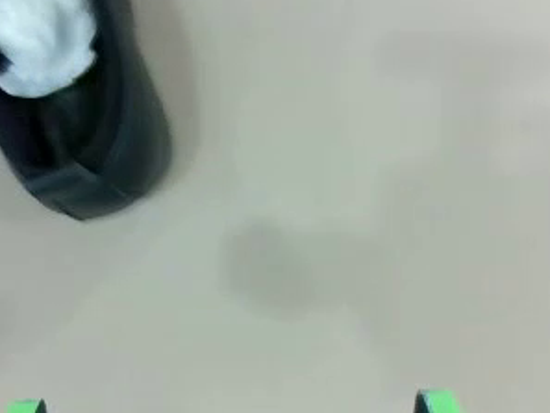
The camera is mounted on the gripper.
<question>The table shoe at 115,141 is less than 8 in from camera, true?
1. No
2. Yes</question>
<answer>1. No</answer>
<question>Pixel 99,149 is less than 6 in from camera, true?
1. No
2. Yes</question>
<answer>1. No</answer>
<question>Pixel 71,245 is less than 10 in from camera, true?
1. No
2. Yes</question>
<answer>1. No</answer>
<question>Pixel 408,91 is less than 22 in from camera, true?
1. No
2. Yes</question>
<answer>2. Yes</answer>
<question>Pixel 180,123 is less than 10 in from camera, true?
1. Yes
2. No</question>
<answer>2. No</answer>
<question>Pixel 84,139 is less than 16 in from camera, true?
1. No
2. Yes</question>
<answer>2. Yes</answer>
